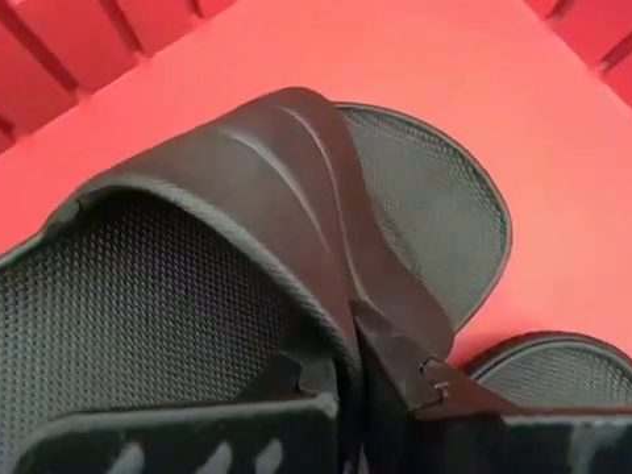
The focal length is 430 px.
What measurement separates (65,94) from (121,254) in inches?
3.87

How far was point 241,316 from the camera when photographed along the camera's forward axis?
117 mm

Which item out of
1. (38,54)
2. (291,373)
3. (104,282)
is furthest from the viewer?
(38,54)

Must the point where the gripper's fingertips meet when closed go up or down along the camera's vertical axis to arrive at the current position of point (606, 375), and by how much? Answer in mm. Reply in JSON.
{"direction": "down", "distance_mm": 30}

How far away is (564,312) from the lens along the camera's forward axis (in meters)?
0.170

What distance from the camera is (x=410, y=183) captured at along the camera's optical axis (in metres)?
0.164

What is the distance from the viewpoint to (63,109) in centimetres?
17.1

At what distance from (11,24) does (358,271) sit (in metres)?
0.141

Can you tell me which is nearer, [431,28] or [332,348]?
[332,348]

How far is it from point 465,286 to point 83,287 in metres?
0.130

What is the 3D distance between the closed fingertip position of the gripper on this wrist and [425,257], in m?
0.065

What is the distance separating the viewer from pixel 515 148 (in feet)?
0.598

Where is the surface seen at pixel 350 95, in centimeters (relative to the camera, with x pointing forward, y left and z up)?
(18.1, -1.4, 6.0)

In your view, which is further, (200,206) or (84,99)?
(84,99)

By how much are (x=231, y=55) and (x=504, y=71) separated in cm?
11.9

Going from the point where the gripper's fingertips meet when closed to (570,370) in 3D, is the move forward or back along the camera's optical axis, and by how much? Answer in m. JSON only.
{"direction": "forward", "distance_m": 0.043}

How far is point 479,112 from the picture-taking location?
0.605 ft

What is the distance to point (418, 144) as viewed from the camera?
0.165 meters

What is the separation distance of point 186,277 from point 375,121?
9.3cm

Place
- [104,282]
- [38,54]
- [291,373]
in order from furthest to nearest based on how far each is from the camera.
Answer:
1. [38,54]
2. [104,282]
3. [291,373]

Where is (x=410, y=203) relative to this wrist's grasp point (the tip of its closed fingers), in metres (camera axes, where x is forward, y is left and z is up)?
(0.054, -0.029, 0.033)

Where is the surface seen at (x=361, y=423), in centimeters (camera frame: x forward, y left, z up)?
(8.4, -0.9, -3.7)

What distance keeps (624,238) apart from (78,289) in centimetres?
20.1

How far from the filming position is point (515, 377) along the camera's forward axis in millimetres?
150

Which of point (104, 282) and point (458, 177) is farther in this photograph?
point (458, 177)

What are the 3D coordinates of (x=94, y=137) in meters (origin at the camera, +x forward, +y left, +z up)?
(0.170, 0.090, 0.040)

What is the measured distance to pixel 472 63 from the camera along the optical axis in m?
0.188
